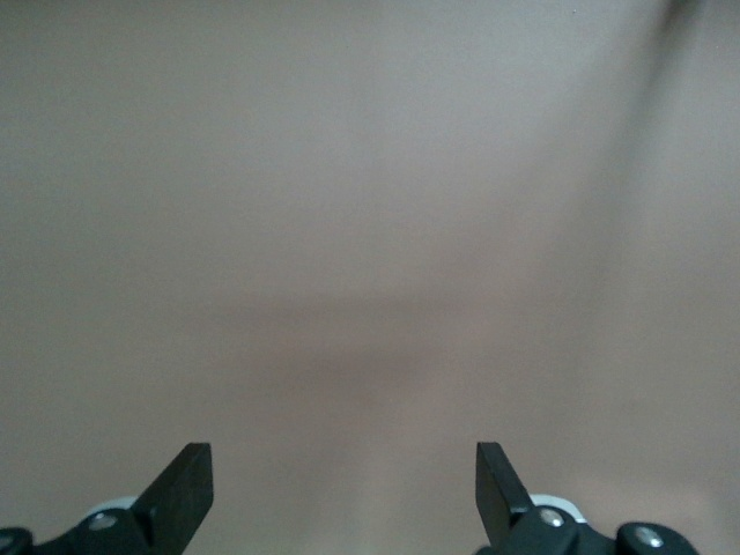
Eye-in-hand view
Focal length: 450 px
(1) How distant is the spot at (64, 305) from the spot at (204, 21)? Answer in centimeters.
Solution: Around 42.6 centimeters
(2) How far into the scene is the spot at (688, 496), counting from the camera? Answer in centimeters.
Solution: Around 71.1 centimeters
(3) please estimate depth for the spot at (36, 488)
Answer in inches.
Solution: Around 26.2 inches
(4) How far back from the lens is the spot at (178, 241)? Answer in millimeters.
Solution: Around 610 millimeters
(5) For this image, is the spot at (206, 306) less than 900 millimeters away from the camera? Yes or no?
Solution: Yes
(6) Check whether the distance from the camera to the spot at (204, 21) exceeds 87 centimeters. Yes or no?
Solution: No
